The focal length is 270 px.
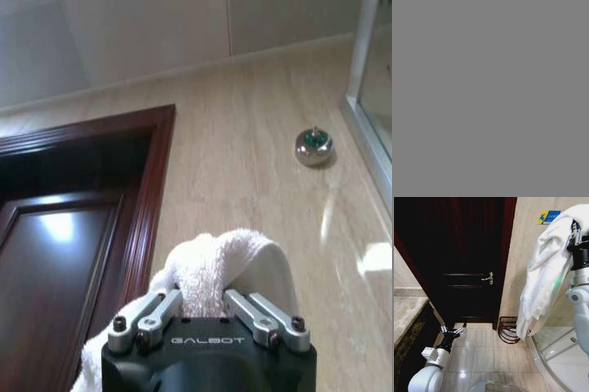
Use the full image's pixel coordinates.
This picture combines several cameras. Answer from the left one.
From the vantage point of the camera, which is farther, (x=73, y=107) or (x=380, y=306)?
(x=73, y=107)

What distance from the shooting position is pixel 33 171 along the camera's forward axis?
1.07 meters

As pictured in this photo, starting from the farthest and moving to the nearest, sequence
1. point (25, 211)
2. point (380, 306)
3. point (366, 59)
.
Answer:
point (25, 211), point (366, 59), point (380, 306)

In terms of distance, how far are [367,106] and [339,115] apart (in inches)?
3.39

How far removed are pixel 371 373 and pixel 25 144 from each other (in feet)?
4.01

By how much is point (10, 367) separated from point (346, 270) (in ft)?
2.69

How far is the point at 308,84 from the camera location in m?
0.96

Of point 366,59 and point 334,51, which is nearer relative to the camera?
point 366,59

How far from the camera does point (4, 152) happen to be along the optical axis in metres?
1.05

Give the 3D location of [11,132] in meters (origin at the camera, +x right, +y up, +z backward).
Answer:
(-0.879, 0.228, -1.212)

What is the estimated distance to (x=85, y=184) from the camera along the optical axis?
1.04 m

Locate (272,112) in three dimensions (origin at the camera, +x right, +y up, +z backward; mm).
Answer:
(256, 212, -908)

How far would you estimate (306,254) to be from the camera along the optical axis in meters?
0.59

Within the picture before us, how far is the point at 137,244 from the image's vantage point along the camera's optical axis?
65.3 cm

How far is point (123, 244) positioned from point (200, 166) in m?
0.30

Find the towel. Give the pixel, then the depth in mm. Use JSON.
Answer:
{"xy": [209, 268], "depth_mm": 177}

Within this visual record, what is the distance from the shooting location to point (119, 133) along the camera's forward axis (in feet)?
3.23

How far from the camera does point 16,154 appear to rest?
1.04 meters
